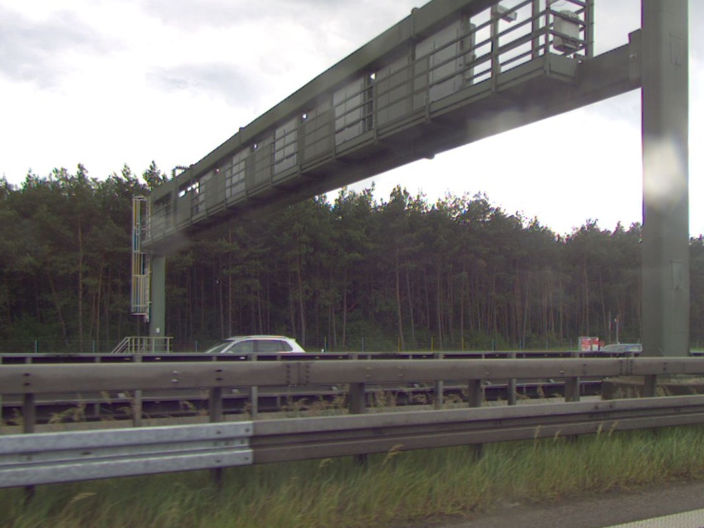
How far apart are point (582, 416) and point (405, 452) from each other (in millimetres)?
1883

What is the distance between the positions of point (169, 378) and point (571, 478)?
3.68 metres

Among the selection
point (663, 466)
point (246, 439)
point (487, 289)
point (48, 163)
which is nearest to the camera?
point (246, 439)

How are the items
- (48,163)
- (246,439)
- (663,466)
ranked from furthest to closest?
(48,163) > (663,466) > (246,439)

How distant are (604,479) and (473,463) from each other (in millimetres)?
1265

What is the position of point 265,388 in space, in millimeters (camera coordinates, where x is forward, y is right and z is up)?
(5064, -661, -906)

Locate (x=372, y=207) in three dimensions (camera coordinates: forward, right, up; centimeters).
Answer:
(6689, 194, 528)

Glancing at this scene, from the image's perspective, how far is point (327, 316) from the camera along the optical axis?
2236 inches

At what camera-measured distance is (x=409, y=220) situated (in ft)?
197

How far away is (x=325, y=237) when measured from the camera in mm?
53767

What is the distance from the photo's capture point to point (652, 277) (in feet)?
32.3

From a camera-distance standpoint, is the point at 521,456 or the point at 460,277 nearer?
the point at 521,456

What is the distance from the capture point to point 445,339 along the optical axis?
62762 mm

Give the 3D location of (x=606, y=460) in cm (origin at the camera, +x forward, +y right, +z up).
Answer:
(629, 237, -176)

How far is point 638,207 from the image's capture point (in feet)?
32.9

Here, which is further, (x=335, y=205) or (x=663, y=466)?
(x=335, y=205)

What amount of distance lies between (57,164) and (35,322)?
1117cm

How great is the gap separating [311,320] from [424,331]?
13289 millimetres

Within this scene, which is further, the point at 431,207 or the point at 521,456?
the point at 431,207

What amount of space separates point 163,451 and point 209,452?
1.11 feet

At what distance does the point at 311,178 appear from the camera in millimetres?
19041

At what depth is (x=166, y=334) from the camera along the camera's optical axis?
107ft

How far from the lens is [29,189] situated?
47704 mm
